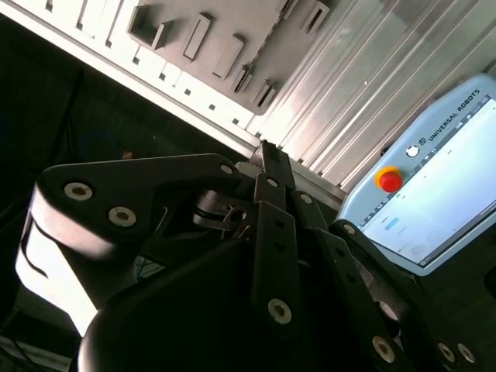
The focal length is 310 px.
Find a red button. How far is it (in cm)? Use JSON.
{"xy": [390, 181], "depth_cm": 42.7}
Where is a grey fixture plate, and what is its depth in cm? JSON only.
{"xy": [163, 25], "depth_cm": 35.1}
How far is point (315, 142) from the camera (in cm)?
46.5
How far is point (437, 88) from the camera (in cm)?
41.3
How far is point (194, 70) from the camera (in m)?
0.411
